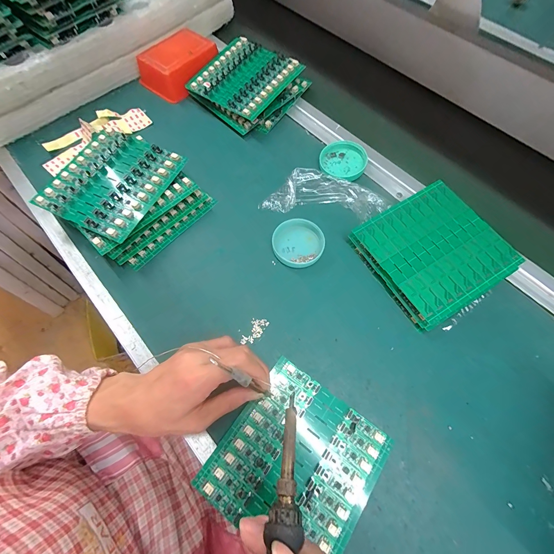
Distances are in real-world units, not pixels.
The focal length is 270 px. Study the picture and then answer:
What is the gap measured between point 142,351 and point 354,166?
37.0cm

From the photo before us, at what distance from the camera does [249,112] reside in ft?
1.33

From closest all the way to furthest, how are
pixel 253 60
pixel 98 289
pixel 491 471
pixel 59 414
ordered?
pixel 59 414
pixel 491 471
pixel 98 289
pixel 253 60

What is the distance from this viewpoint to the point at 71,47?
39.9cm

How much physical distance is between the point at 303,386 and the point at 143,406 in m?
0.15

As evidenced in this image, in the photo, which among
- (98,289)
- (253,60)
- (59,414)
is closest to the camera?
(59,414)

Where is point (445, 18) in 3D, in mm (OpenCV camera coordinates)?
(301, -463, 491)

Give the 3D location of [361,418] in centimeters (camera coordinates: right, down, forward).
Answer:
(8.4, 14.2, 27.3)

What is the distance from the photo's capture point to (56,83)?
0.41 meters

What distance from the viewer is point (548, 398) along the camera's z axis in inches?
11.12

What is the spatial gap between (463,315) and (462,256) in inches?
2.66

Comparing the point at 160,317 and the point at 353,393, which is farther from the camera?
the point at 160,317

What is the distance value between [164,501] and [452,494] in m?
0.31

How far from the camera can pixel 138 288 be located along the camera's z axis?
0.33 meters

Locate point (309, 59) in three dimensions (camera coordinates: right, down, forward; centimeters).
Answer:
(6.9, -46.9, 59.2)

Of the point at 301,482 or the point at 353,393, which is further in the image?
the point at 353,393

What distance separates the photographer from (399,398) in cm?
28.1

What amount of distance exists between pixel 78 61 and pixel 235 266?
1.317ft

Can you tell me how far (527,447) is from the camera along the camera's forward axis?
263mm

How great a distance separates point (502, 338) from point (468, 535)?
0.19m

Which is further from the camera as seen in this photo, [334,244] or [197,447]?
[334,244]

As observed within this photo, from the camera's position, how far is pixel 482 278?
0.985 feet

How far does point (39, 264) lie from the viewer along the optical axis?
891 millimetres
